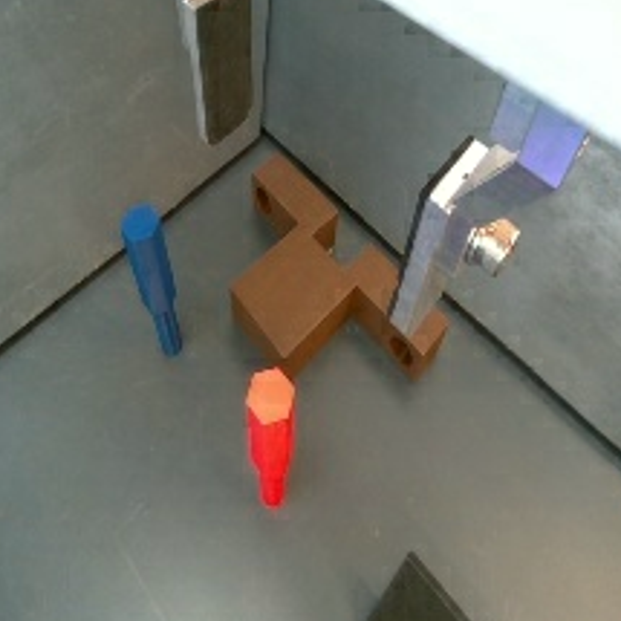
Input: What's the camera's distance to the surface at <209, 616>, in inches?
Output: 10.1 in
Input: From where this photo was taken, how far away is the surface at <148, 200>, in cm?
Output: 37.2 cm
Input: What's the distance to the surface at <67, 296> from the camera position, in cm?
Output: 34.5 cm
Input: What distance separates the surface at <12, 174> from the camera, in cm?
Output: 31.0 cm
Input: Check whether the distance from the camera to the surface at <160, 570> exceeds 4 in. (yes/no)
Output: Yes
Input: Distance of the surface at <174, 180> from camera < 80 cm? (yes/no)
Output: Yes
